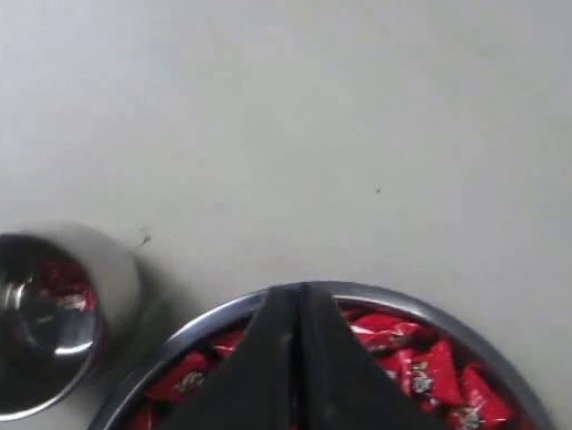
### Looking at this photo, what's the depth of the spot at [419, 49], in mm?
294 millimeters

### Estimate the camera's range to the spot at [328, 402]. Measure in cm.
7.5 centimeters

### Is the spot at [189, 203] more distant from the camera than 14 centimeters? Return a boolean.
True

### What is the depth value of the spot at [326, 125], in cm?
29.0 centimeters

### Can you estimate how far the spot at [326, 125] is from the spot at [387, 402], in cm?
22.7 centimeters

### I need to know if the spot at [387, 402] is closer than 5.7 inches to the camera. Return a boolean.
True

